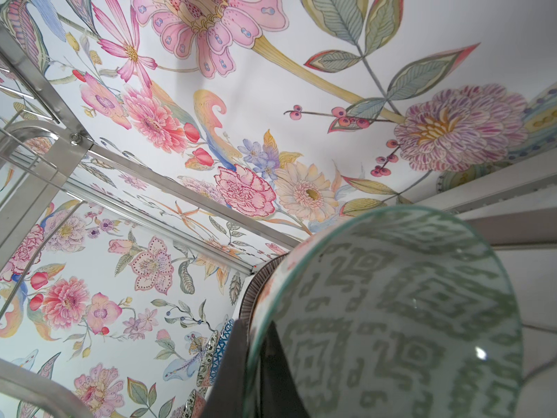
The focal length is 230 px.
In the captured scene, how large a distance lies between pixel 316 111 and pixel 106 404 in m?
0.869

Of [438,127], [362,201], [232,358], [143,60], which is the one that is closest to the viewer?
[232,358]

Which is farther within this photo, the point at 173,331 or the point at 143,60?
the point at 173,331

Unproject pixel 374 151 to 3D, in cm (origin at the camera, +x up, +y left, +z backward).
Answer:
(6.1, -10.4, -27.0)

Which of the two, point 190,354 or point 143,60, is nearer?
point 143,60

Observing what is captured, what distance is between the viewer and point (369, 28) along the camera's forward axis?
181mm

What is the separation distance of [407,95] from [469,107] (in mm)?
46

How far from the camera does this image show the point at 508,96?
0.193 m

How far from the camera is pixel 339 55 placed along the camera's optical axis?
7.94 inches

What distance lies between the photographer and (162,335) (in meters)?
0.709

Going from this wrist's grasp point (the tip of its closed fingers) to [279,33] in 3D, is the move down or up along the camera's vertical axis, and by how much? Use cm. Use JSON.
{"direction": "up", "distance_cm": 18.9}

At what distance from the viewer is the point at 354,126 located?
25.3 cm

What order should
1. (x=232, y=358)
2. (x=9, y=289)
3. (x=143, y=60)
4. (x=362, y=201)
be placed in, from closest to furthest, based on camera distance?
(x=232, y=358) < (x=143, y=60) < (x=362, y=201) < (x=9, y=289)

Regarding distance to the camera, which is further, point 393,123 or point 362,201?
point 362,201

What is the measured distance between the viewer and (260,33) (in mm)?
202

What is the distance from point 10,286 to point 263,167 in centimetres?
81.1

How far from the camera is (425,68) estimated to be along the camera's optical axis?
0.193 metres

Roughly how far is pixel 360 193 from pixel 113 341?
2.561 feet

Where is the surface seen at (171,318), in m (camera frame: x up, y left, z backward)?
(-0.329, 0.349, -0.731)

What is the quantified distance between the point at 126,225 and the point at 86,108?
1.556 feet

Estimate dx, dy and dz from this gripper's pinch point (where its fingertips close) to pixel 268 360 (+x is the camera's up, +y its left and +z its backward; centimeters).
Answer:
(0.4, -0.9, 2.4)

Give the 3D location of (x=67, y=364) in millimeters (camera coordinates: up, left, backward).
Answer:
(-403, 583, -596)

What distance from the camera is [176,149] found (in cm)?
39.4

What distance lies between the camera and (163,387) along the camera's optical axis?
676mm

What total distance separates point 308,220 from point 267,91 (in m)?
0.243

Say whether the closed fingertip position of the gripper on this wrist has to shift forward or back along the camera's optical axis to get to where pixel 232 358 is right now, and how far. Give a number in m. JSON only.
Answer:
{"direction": "back", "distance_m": 0.024}

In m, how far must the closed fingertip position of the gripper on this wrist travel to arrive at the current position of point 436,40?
0.218
